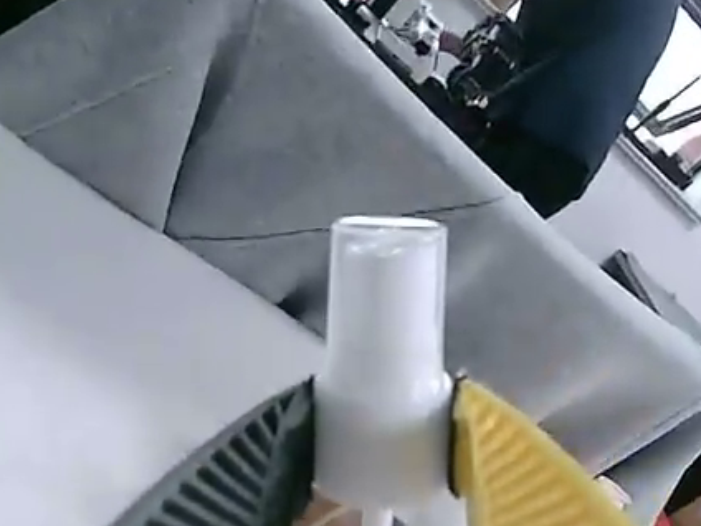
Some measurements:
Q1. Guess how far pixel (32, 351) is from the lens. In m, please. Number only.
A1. 0.364

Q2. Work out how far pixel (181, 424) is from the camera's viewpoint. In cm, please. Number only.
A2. 39.3

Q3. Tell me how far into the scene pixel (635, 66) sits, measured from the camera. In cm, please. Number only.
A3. 121.9

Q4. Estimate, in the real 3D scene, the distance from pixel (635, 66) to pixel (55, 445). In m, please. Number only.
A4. 1.147

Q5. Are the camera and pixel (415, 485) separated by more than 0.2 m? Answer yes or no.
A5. no

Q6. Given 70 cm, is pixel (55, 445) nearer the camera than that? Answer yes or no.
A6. yes

